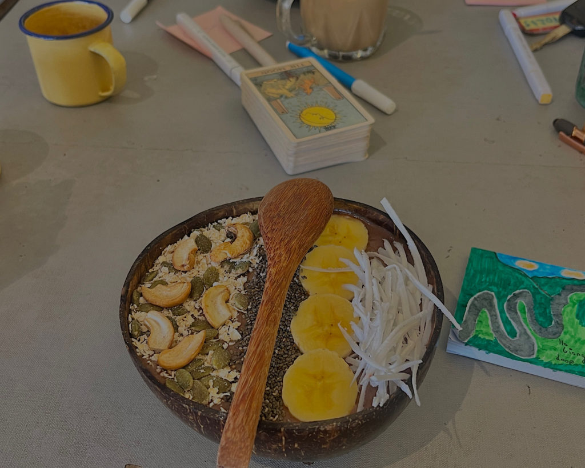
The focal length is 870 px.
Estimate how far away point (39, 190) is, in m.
0.58
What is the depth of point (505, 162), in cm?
61.0
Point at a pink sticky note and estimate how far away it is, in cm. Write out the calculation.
Location: (216, 31)
Opposite edges: (156, 24), (271, 33)
Size in the image = √((271 − 156)² + (33 − 24)²) = 115 px
Physical size ≈ 9.8 cm
Depth = focal length × physical size ÷ size in the image = 870 × 9.8 ÷ 115 = 74.1 cm
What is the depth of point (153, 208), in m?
0.57
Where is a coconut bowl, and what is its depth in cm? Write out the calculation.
Location: (284, 432)
Opposite edges: (122, 294), (408, 401)
Size in the image = √((408 − 122)² + (401 − 294)²) = 305 px
Physical size ≈ 14.2 cm
Depth = focal length × physical size ÷ size in the image = 870 × 14.2 ÷ 305 = 40.5 cm
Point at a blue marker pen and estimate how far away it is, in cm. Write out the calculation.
Location: (348, 80)
Opposite edges: (287, 41), (394, 110)
Size in the image = √((394 − 287)² + (110 − 41)²) = 127 px
Physical size ≈ 9.8 cm
Depth = focal length × physical size ÷ size in the image = 870 × 9.8 ÷ 127 = 67.1 cm
